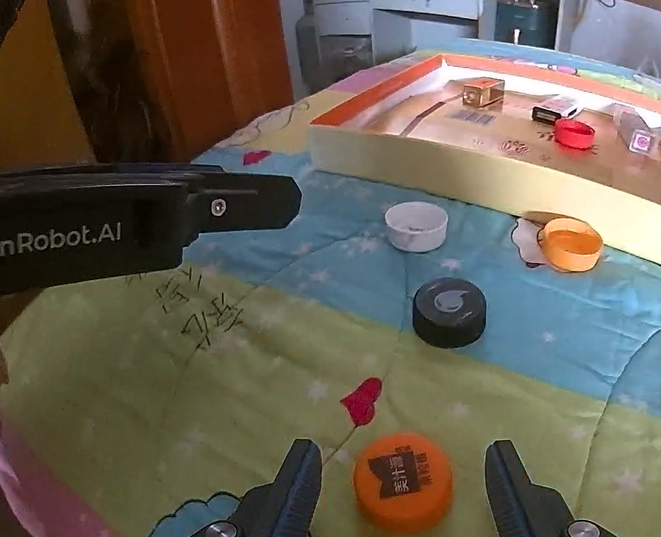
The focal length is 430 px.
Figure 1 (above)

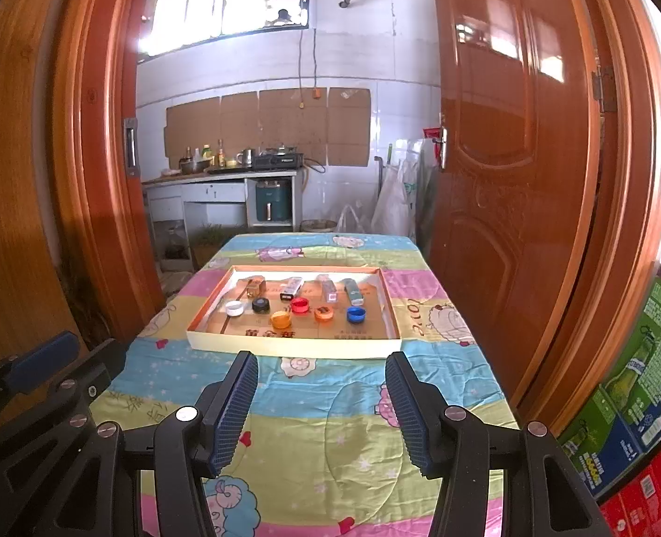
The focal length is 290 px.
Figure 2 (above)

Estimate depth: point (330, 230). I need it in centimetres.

Approximately 212.4 centimetres

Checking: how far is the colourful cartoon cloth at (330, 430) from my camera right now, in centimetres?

Approximately 26.9 centimetres

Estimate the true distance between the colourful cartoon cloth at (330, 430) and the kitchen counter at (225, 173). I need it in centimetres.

Approximately 183.3 centimetres

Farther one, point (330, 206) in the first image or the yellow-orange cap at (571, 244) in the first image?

Point (330, 206) in the first image

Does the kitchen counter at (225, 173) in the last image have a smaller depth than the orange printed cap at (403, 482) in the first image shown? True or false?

False

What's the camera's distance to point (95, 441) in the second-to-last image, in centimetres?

Approximately 15.1 centimetres

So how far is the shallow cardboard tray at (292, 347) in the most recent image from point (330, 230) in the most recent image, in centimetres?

Approximately 180.1 centimetres

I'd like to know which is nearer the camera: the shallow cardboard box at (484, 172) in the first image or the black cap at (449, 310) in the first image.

The black cap

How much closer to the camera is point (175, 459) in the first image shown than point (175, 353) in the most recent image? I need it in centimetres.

22.2 centimetres

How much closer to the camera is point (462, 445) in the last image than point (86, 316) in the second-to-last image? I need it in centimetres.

14.7 centimetres

